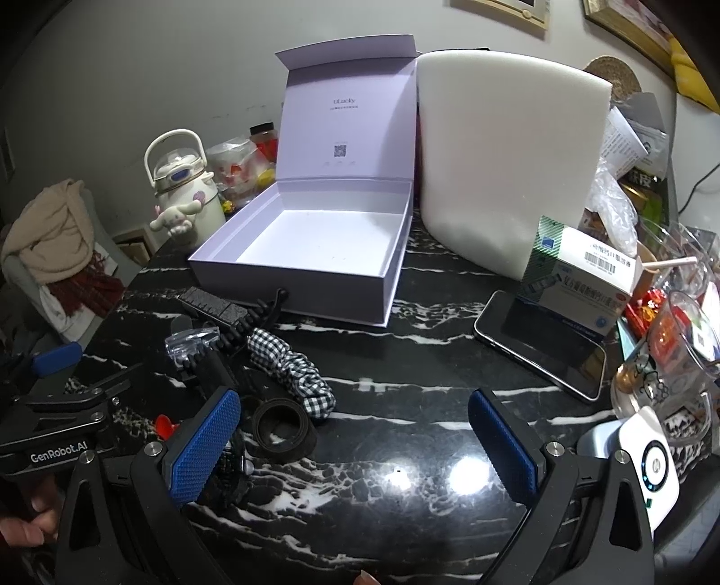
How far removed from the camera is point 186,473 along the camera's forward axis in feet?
0.203

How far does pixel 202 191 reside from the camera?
33.0cm

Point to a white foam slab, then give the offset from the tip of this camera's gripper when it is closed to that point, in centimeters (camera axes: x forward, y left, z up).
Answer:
(508,158), offset (8.6, -15.1, 18.4)

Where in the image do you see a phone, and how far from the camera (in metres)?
(541, 345), 0.214 metres

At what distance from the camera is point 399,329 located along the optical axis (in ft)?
0.833

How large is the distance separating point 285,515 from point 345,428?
3.19 inches

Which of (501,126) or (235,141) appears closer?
(501,126)

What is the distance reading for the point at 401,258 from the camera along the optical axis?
1.026ft

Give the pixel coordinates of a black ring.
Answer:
(281, 425)

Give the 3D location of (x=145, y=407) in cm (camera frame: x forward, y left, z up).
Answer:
(20.5, 20.8, -10.0)

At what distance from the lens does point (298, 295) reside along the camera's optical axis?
0.852 ft

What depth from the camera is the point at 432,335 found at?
0.245 meters

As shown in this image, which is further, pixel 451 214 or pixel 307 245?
pixel 307 245

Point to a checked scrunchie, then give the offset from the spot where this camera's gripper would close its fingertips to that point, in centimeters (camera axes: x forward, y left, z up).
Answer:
(293, 368), offset (6.2, 4.5, -0.7)

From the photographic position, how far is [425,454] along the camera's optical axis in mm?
172

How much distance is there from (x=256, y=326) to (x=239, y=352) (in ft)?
0.117

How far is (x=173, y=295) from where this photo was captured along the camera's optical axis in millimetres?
323

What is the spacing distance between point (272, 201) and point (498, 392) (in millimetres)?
409

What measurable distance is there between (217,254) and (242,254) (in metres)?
0.051

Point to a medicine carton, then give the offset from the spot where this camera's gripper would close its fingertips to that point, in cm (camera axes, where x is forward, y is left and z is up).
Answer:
(580, 277), offset (6.4, -20.8, 6.4)

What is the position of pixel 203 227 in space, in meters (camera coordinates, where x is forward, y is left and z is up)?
(0.361, 0.228, 0.119)

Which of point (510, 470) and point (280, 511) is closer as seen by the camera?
point (510, 470)

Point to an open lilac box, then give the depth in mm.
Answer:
(309, 242), 368 mm
